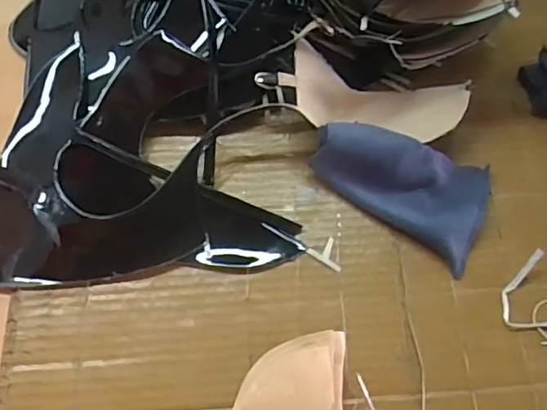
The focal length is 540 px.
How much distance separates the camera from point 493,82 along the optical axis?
1.594 feet

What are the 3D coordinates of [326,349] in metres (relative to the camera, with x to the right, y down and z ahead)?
(0.037, 0.100, 0.369)

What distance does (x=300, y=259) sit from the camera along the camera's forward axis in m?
0.413

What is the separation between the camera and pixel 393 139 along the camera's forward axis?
1.389 ft

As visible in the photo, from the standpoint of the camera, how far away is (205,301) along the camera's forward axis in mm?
399

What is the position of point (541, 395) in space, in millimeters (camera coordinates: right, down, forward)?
(187, 133, 376)

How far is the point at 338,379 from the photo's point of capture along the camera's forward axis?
1.187ft

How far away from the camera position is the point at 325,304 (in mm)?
399

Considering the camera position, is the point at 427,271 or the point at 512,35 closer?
the point at 427,271

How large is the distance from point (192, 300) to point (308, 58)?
0.223 meters

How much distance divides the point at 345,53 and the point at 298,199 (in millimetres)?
143

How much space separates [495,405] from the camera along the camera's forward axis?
0.370 metres

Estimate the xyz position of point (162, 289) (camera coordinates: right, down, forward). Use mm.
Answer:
(-83, 63, 402)

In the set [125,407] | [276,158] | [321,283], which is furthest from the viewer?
[276,158]

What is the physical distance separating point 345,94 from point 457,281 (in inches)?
7.32

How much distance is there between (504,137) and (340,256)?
0.604ft

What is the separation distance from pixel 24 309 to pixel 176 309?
0.367ft

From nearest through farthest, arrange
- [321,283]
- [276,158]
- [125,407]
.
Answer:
1. [125,407]
2. [321,283]
3. [276,158]

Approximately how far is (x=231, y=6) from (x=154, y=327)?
0.268 m

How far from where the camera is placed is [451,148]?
457 mm

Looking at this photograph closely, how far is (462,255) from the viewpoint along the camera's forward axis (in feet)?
1.333

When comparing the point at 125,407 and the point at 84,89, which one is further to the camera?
the point at 84,89
